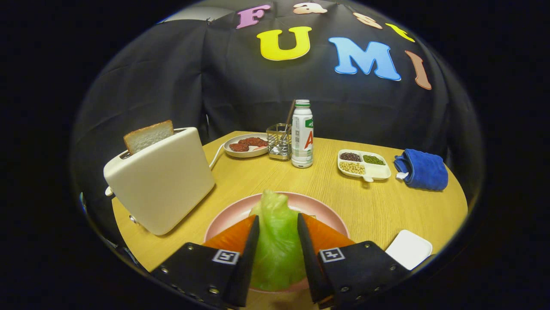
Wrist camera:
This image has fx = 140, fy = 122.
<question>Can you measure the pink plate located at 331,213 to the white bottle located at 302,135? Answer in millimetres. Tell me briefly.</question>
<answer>Estimated: 225 mm.</answer>
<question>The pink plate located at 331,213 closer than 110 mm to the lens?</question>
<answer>No</answer>
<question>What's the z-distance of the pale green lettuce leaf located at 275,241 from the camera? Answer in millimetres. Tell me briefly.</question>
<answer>It's roughly 110 mm from the lens.</answer>
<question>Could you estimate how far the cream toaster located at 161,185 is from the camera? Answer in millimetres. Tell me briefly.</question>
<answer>About 175 mm.</answer>
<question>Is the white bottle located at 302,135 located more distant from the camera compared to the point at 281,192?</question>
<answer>Yes</answer>
